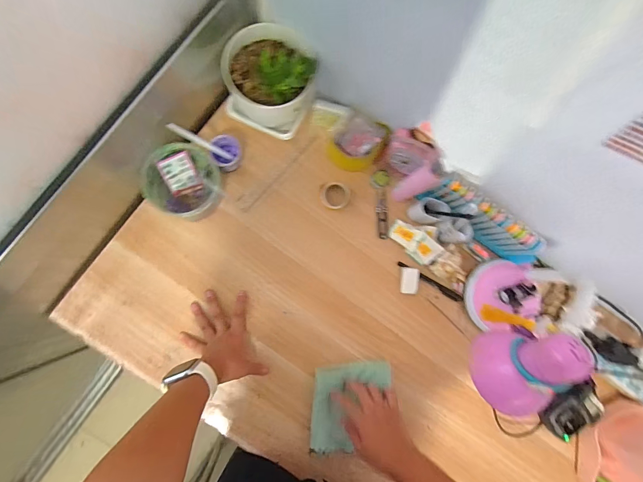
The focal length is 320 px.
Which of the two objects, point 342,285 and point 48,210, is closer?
point 48,210

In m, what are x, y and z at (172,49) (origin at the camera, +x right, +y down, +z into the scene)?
(-0.197, -0.254, 0.430)

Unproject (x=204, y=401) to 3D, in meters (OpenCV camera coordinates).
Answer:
(-0.150, 0.206, 0.417)

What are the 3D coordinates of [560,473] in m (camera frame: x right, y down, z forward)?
(0.461, 0.448, 0.627)

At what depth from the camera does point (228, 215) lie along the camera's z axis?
587mm

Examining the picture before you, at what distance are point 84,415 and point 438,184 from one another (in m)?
1.405

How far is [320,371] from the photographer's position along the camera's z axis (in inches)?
22.21

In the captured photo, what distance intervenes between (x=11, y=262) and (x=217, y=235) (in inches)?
10.61

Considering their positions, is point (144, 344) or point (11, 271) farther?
point (144, 344)

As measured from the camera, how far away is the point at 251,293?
0.578 m

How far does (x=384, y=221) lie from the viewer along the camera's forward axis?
62.3 centimetres

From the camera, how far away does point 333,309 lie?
0.606 metres

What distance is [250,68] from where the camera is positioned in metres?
0.529

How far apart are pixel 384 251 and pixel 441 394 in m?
0.288

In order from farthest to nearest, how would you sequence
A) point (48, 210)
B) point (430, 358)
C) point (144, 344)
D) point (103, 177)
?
point (430, 358) > point (144, 344) > point (103, 177) > point (48, 210)

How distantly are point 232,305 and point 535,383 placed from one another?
0.451 m

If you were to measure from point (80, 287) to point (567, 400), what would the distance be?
0.887m

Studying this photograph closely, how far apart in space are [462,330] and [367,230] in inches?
10.38

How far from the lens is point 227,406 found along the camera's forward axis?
56.0 centimetres

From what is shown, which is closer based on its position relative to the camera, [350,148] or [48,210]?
[48,210]

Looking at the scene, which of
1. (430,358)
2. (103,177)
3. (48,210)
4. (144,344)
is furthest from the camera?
(430,358)

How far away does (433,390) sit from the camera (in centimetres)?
60.9

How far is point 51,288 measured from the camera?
0.524 metres
